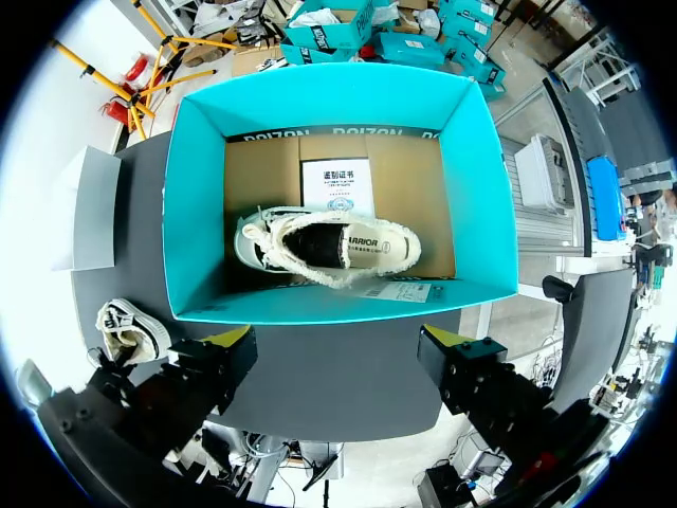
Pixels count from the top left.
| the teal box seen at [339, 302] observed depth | 23.9 cm. |
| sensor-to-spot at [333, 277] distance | 24.2 cm. |
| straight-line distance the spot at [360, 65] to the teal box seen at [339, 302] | 28.0 cm. |
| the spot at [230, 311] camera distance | 21.9 cm. |
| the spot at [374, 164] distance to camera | 34.2 cm. |
